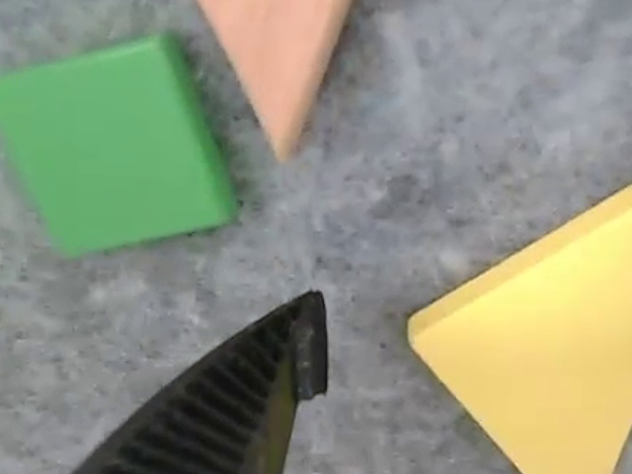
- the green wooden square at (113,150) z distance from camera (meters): 0.12
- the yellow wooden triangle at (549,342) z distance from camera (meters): 0.13
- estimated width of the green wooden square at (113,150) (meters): 0.04
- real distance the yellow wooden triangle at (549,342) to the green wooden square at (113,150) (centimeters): 9
